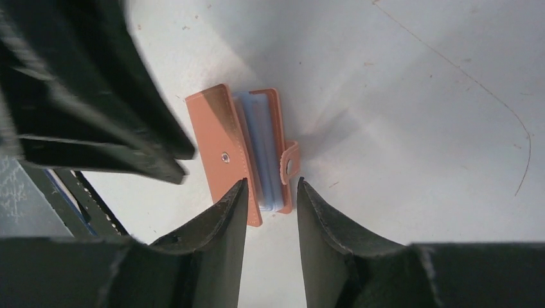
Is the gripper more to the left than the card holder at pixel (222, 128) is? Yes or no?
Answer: no
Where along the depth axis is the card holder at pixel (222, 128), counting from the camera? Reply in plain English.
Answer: The distance between the lens and the card holder at pixel (222, 128) is 20.1 cm.
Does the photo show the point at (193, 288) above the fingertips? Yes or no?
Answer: No.
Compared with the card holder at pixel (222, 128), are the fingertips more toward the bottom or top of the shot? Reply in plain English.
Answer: The fingertips are nearer the bottom of the shot than the card holder at pixel (222, 128).
